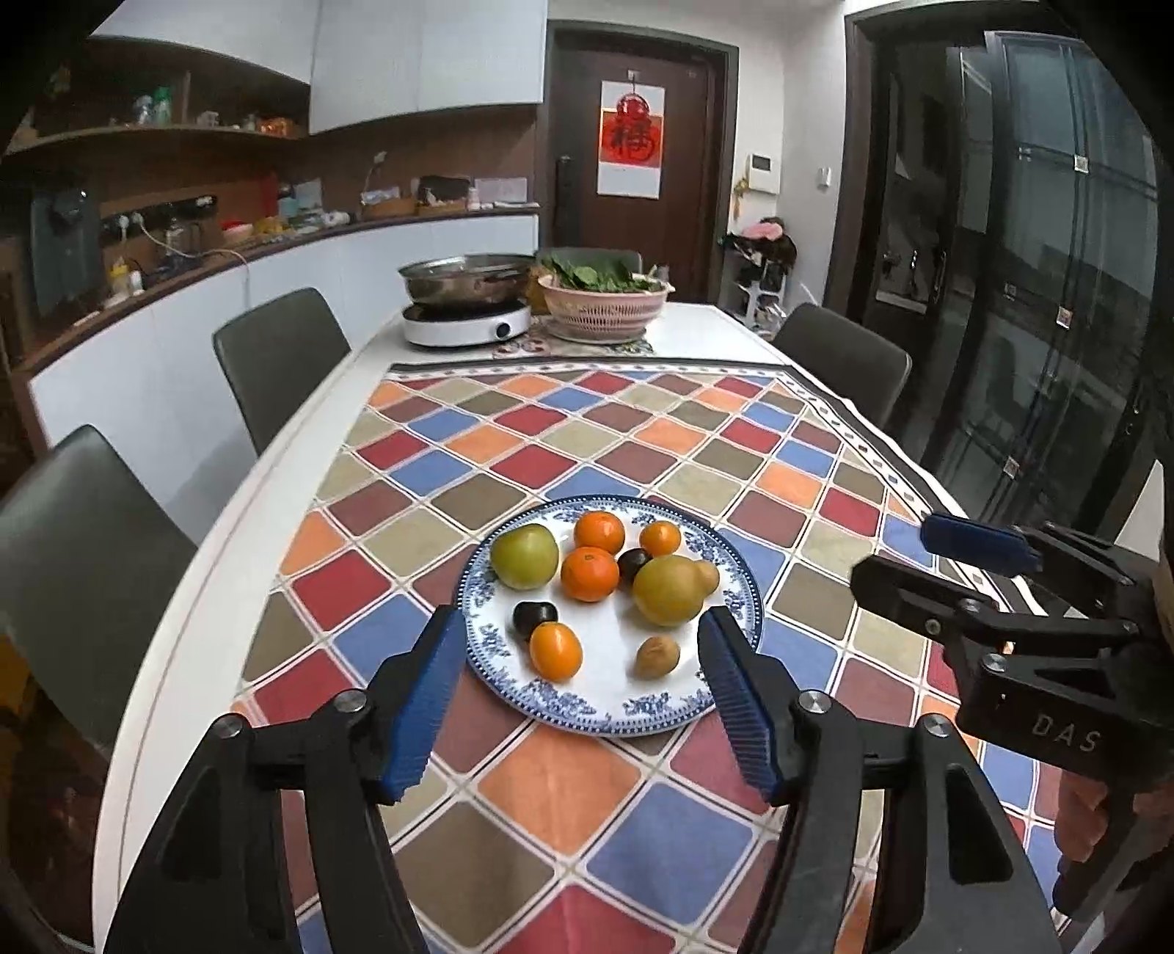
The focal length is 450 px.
Grasp planning: width of the little orange fruit at (588, 568) (cm)? No need to be exact. -> About 4 centimetres.
Using depth, how far is the little orange fruit at (588, 568) from the metal pot at (462, 279) (cm)? No need to be exact. -> About 59 centimetres.
Please report the distance between the lens and the little orange fruit at (588, 568). Give it in cm. No need to be exact. -> About 31 centimetres.
